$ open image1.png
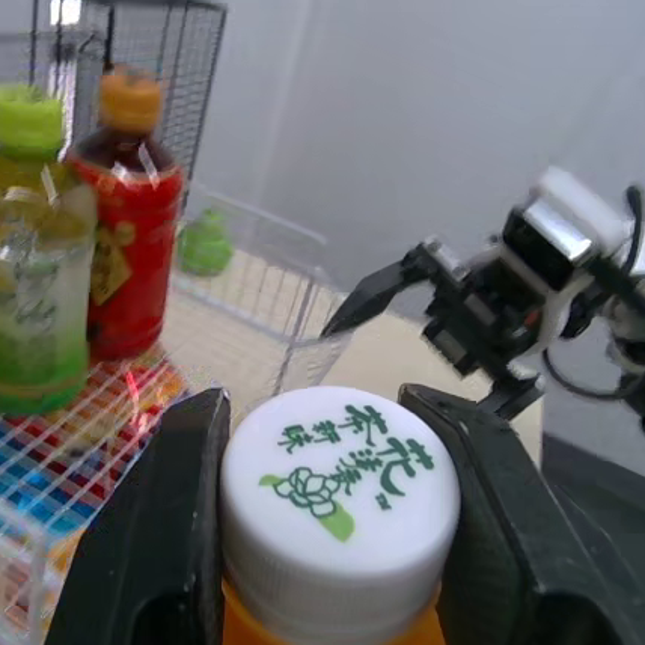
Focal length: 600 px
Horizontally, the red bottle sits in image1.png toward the left.
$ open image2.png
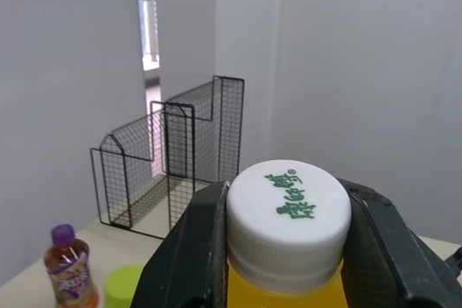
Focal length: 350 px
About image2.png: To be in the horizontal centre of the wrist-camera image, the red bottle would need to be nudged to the right.
